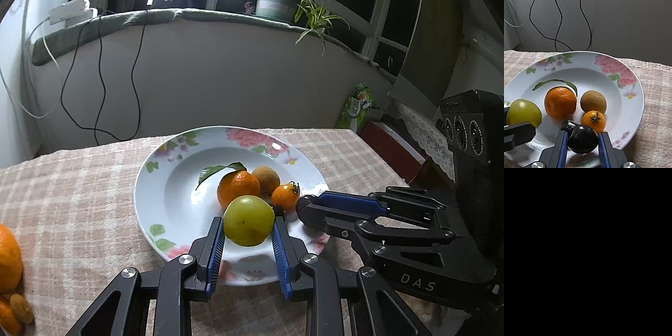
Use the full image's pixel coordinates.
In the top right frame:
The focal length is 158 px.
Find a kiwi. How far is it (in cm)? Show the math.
Location: (593, 101)
Edges: (580, 100), (606, 102)
Size in pixels = sqrt((606 - 580)^2 + (102 - 100)^2) = 26 px
Actual size ≈ 2.8 cm
Depth = focal length * actual size / size in pixels = 158 * 2.8 / 26 = 17.0 cm
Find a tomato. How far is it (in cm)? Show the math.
Location: (593, 121)
Edges: (584, 114), (605, 126)
Size in pixels = sqrt((605 - 584)^2 + (126 - 114)^2) = 24 px
Actual size ≈ 2.3 cm
Depth = focal length * actual size / size in pixels = 158 * 2.3 / 24 = 15.1 cm
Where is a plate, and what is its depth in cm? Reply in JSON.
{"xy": [633, 98], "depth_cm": 15.8}
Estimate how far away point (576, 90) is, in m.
0.209
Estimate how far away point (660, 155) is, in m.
0.136
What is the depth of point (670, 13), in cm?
37.4
